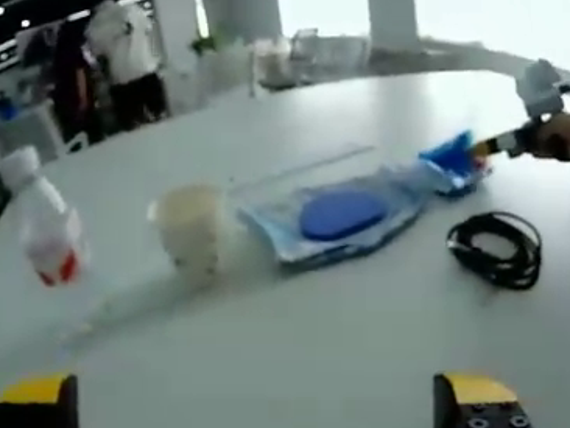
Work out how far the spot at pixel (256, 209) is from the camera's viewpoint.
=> Roughly 39.4 centimeters from the viewpoint.
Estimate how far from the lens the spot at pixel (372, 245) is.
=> The depth is 32.9 centimeters.
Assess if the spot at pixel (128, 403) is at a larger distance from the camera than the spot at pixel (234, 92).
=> no
